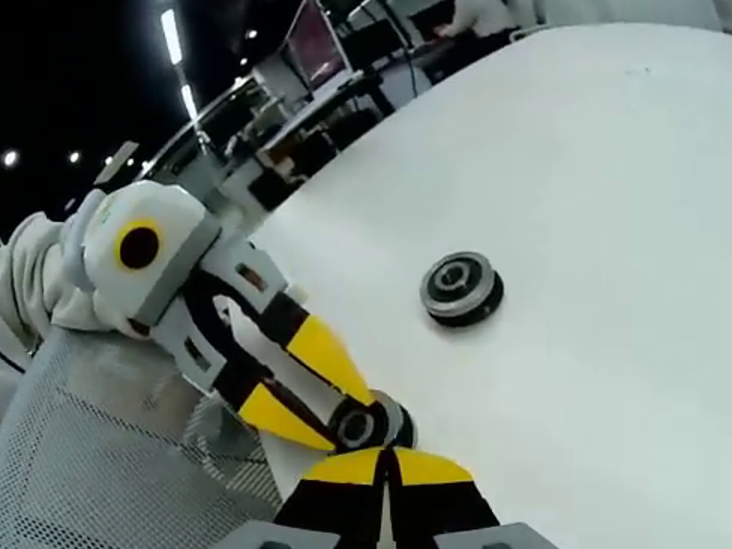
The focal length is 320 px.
Measured point to point, pixel (x=438, y=288) and the held wheel at (x=357, y=425) are 3.1 in apart.
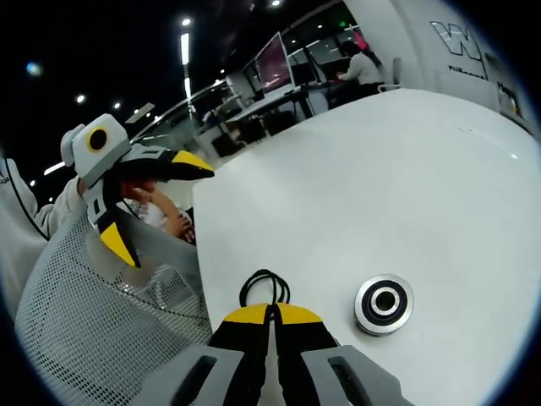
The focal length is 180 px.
Measured point to point, the hub at (x=385, y=303) and pixel (x=342, y=331) are 1.5 in apart.
